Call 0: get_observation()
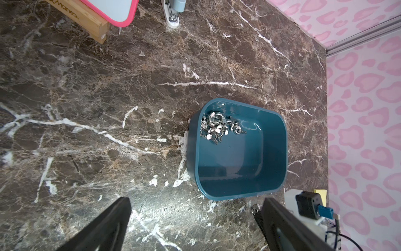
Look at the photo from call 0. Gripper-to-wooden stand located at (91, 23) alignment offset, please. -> Left 0.130 metres and up 0.115 metres
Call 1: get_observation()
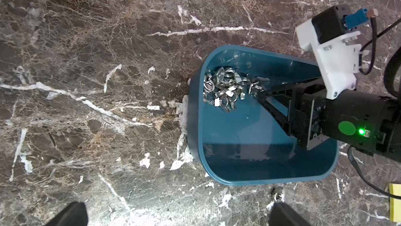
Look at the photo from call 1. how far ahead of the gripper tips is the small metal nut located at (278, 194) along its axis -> 0.168 metres
